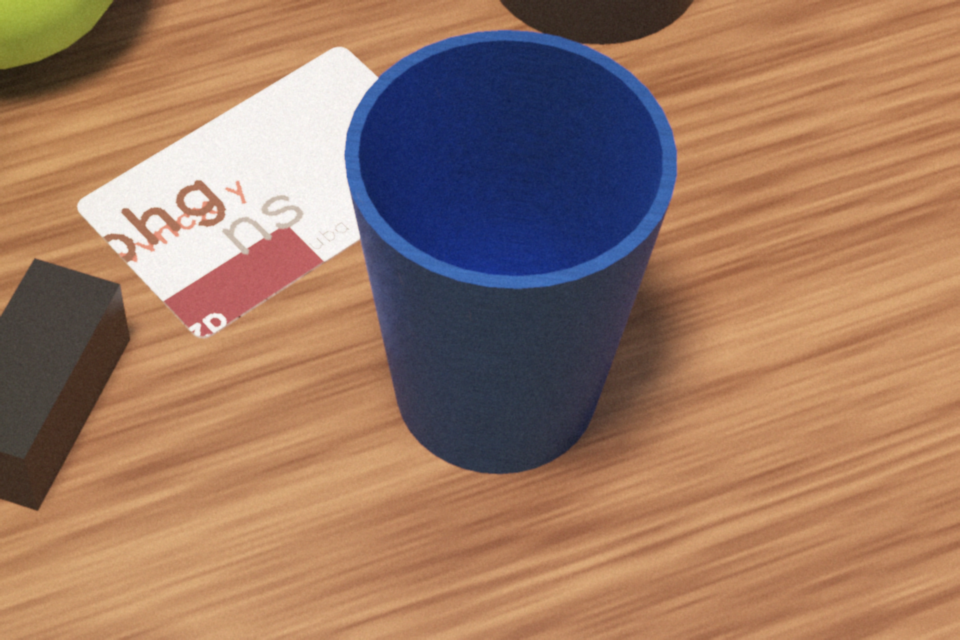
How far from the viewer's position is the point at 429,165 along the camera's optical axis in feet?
1.596

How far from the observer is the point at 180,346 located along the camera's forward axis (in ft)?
1.722

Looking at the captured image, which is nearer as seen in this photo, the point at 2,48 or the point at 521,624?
the point at 521,624

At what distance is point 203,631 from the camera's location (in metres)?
0.481

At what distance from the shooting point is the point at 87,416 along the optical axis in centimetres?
51.2

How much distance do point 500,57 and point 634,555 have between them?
0.117 m

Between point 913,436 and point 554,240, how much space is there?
9.7 cm

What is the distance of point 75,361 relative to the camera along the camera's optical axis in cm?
49.4

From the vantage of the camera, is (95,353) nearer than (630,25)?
Yes

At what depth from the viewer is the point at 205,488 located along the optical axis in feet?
1.648

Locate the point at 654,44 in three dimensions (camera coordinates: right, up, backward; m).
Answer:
(0.047, 0.074, -0.586)

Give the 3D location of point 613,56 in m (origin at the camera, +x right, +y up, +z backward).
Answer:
(0.036, 0.070, -0.583)

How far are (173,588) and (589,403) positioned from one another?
10.2cm

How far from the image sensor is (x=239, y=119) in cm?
56.6

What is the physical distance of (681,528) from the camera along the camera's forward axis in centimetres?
50.0

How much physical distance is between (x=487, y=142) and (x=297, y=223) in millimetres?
76

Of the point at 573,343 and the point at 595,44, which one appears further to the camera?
the point at 595,44
